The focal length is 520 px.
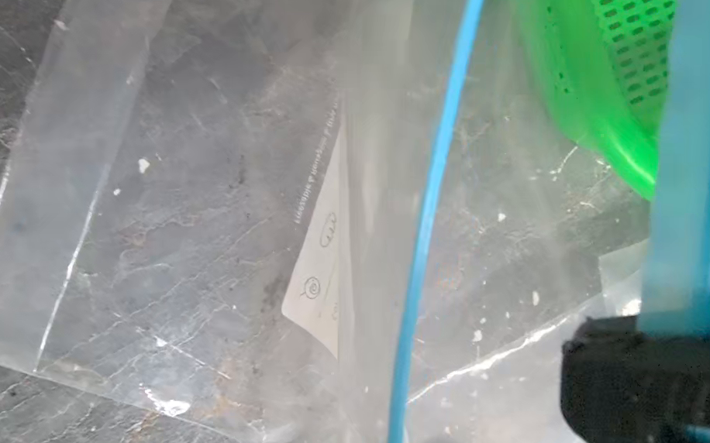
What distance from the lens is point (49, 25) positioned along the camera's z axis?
242 millimetres

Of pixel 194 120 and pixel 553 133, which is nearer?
pixel 194 120

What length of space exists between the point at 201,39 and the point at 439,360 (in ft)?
0.613

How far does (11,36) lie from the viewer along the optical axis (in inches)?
9.48

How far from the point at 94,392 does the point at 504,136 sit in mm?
229

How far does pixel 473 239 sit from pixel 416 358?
2.51 inches

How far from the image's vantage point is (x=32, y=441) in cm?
24.4

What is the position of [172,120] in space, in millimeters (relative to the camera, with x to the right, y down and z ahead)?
(-85, -45, 249)

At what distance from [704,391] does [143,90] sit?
24.4 centimetres

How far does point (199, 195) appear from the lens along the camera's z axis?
250mm

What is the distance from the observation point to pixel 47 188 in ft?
0.798

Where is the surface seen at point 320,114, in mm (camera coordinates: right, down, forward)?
(-16, -50, 257)

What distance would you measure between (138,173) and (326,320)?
10.9 cm

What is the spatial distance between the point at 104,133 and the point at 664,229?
23.8 cm

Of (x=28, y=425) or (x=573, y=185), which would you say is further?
(x=573, y=185)

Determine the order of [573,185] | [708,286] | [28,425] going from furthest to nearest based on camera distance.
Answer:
[573,185]
[28,425]
[708,286]

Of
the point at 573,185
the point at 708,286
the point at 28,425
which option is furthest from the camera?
the point at 573,185

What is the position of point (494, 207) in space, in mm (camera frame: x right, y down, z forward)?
(74, -7, 267)

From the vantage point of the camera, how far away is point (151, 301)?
0.816 feet

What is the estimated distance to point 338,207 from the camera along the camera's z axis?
25.8 centimetres

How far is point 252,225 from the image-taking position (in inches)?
9.97

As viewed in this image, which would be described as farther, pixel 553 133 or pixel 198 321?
pixel 553 133

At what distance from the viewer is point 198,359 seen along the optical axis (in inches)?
9.88
